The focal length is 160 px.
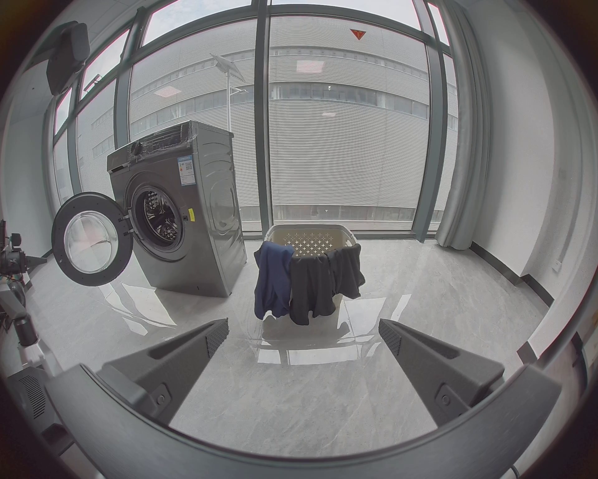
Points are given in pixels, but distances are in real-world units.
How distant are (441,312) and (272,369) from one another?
0.899 m

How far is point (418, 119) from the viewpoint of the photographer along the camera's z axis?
3.363 feet

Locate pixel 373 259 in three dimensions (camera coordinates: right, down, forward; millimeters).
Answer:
(565, 158, 1154)

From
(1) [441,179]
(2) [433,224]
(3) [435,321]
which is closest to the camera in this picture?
(3) [435,321]

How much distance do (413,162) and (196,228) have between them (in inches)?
68.61

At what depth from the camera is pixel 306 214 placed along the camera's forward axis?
1.437 meters

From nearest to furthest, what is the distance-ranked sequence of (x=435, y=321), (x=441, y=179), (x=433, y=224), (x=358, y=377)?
(x=358, y=377)
(x=435, y=321)
(x=441, y=179)
(x=433, y=224)

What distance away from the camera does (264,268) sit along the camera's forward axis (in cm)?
58.9

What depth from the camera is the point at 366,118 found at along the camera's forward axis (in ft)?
3.478

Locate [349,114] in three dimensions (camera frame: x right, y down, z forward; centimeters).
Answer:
(39.9, -98.0, 105.1)

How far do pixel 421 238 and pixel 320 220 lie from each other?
1.056 metres

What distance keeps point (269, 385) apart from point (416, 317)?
29.37 inches

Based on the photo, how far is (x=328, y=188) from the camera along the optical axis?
1335mm

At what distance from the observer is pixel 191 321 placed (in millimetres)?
653

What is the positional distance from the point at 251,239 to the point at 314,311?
0.994 meters

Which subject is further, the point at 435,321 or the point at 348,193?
the point at 348,193

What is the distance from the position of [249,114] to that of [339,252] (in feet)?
3.971

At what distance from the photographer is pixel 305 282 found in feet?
1.980

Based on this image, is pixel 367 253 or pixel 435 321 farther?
pixel 367 253

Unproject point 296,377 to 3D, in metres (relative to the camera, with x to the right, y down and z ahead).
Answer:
(-0.010, 0.501, 0.470)

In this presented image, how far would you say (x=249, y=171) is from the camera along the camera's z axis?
4.021 ft

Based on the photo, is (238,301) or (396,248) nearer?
(238,301)

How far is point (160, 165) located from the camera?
481mm
